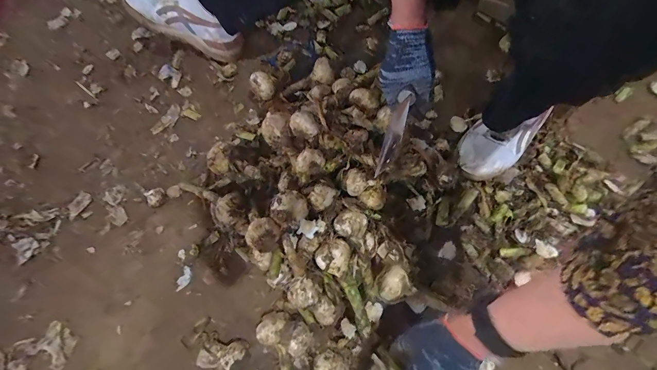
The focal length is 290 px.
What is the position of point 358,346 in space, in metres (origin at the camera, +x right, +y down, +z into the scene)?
(0.051, 0.273, 0.487)

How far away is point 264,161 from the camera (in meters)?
0.54

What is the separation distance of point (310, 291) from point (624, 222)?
0.38 meters

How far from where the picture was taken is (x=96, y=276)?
56.9cm

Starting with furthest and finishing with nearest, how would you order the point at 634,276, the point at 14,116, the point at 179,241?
the point at 14,116, the point at 179,241, the point at 634,276

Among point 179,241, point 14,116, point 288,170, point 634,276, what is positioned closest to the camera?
point 634,276

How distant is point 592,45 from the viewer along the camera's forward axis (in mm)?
532

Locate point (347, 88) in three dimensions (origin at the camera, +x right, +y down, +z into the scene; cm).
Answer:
(3.7, -18.6, 55.5)

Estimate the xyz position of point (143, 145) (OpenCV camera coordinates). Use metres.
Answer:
(-0.439, -0.093, 0.681)

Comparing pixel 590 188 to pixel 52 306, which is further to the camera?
pixel 52 306

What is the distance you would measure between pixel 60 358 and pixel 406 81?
75.4cm

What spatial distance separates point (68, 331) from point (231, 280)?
12.10 inches

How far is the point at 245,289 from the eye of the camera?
55.1cm

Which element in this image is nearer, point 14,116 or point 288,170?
point 288,170

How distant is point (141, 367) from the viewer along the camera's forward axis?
1.686 ft

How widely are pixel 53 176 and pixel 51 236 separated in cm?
14.1

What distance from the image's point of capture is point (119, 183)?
619 mm

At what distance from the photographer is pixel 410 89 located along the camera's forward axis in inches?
15.53

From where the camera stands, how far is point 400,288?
459 millimetres

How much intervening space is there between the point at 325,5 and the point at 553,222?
2.102 ft

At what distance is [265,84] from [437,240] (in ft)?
1.50

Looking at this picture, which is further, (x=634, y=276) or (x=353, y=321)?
(x=353, y=321)

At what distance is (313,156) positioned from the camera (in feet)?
1.56
